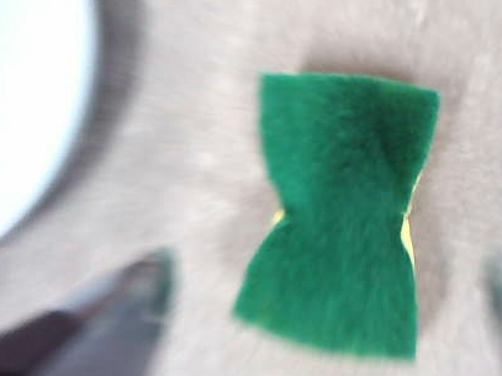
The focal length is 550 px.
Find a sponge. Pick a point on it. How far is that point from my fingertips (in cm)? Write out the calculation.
Where the fingertips would meet: pixel (331, 258), depth ≈ 13.4 cm
Sponge: pixel (341, 208), depth ≈ 20.1 cm
Ahead = object depth - fingertip depth = 20.1 - 13.4 = 6.7 cm
Right of the fingertips ≈ 0.3 cm
Down from the fingertips ≈ -0.5 cm
Straight-line distance = √(ahead² + right² + down²) = √(6.7² + 0.3² + (-0.5)²) = 6.7 cm
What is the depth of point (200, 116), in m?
0.24
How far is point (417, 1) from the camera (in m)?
0.23
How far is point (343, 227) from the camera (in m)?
0.20
